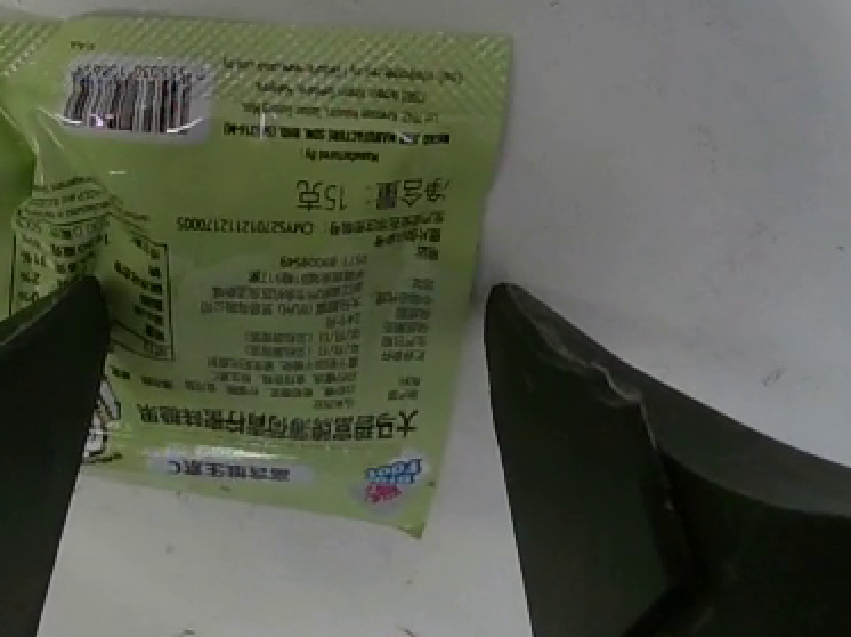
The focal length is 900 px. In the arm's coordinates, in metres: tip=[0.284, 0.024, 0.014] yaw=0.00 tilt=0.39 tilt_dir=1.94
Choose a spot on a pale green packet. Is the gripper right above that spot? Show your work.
Pale green packet: at (240, 247)
Where the gripper would land: (293, 302)
Offset right in the picture ≈ -0.007 m
Offset up in the picture ≈ 0.015 m
Picture right, in the arm's axes = (cos(yaw), sin(yaw)) = (cos(0.00), sin(0.00)) = (1.000, 0.000)
Picture up, in the arm's axes = (-sin(yaw), cos(yaw)) = (0.000, 1.000)
Move = offset right * picture right + offset up * picture up = -0.007 * (1.000, 0.000) + 0.015 * (0.000, 1.000) = (-0.007, 0.015) m
New position = tip + move = (0.284, 0.024) + (-0.007, 0.015) = (0.277, 0.039) m
Distance to move = sqrt((-0.007)^2 + 0.015^2) = 0.017 m
Lined up (within 0.02 m)? 0.017 < 0.02, so yes
